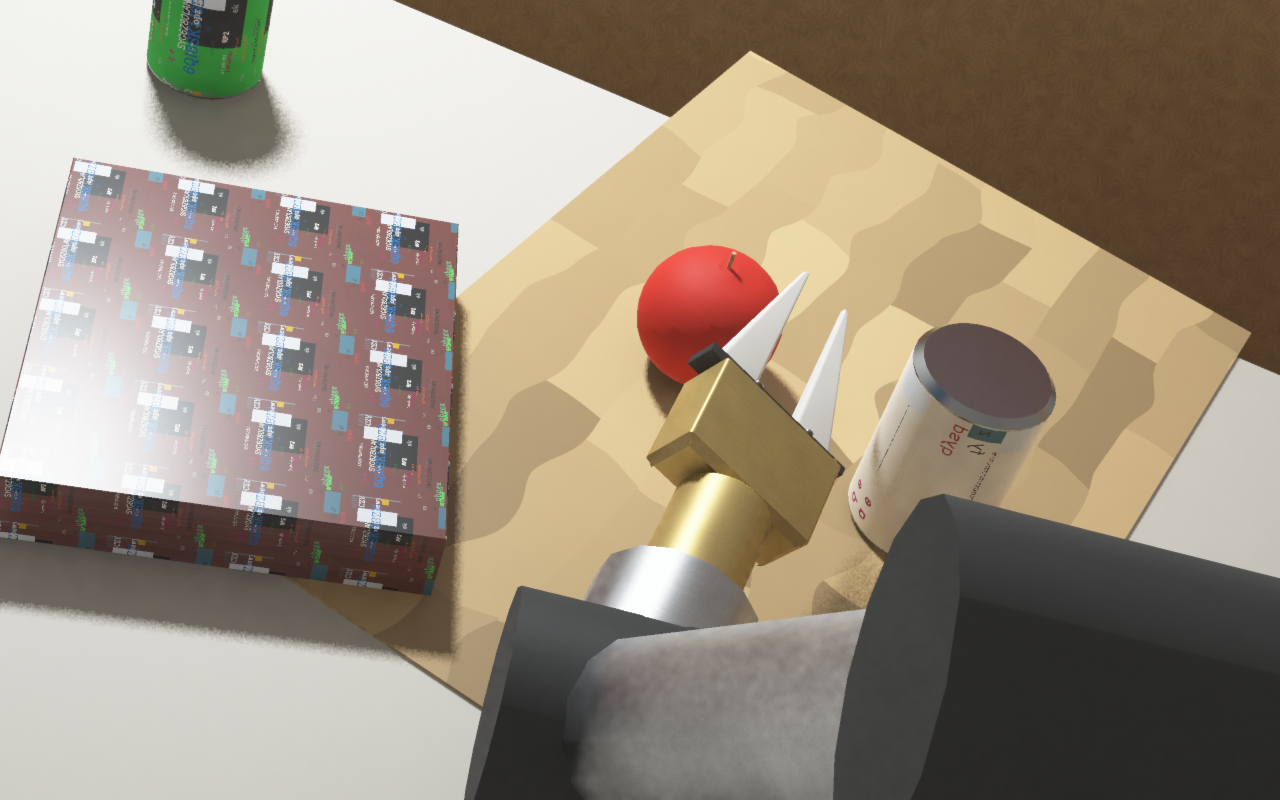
| the can at [952, 427] depth value | 102 centimeters |
| 3D distance between the can at [952, 427] and the box at [237, 382] | 34 centimeters |
| pixel [343, 349] ↔ pixel [793, 501] distance | 24 centimeters |
